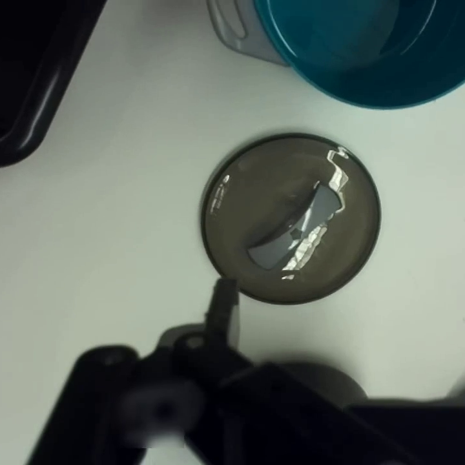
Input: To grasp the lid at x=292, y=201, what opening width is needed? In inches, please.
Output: Just about 4.4 inches.
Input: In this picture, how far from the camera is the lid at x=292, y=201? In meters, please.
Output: I'd estimate 0.293 meters.
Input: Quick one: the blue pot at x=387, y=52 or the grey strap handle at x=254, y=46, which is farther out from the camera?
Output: Farther: the blue pot
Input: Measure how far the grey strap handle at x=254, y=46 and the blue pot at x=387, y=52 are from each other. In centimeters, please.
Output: I get 11.0 centimeters.
